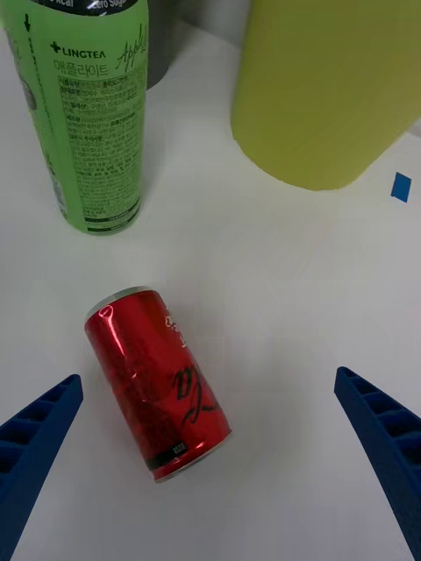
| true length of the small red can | 103 millimetres |
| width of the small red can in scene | 49 millimetres |
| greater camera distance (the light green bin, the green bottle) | the light green bin |
